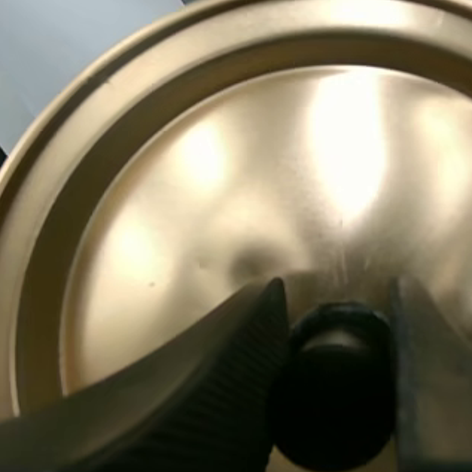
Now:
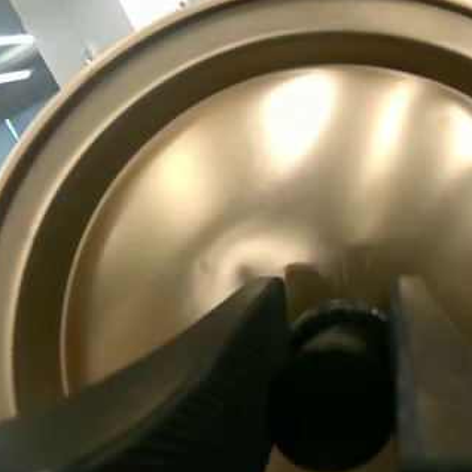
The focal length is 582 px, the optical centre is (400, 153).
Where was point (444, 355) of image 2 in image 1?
on the gripper
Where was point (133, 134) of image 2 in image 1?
moved
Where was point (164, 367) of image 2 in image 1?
on the gripper
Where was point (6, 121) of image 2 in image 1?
out of view
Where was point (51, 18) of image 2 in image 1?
out of view
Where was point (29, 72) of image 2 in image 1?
out of view
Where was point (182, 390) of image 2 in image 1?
on the gripper
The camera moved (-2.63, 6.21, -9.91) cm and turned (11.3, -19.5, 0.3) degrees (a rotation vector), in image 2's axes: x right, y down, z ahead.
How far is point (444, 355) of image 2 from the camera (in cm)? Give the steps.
In image 1: it moves with the camera, so can't triangulate
Estimated depth ≈ 8.3 cm
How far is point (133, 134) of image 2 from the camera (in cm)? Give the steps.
In image 1: it moved, so can't triangulate
Estimated depth ≈ 14.5 cm
